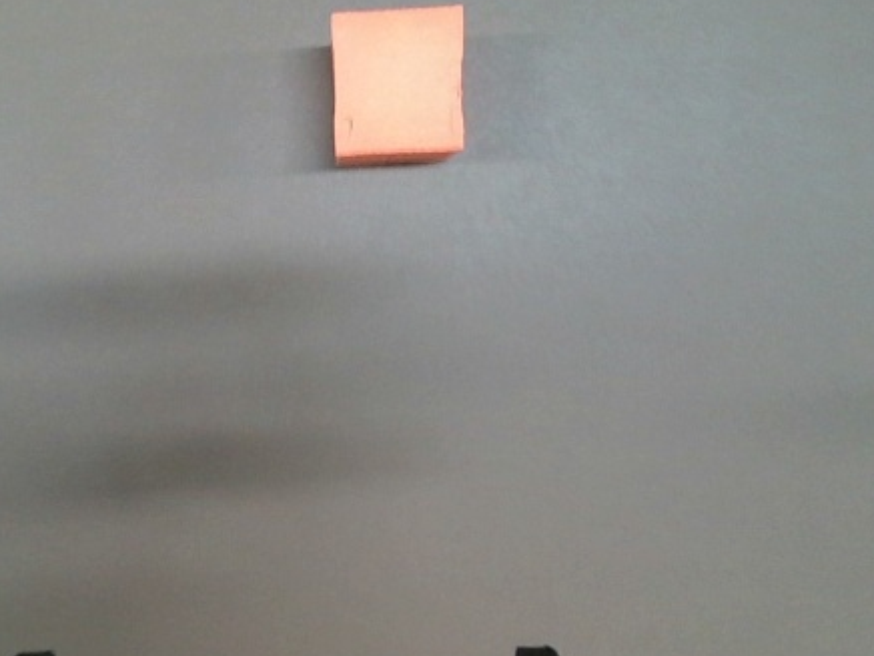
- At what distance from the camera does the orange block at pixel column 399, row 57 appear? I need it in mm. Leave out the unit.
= 370
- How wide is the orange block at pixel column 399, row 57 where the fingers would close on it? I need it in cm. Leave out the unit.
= 6.0
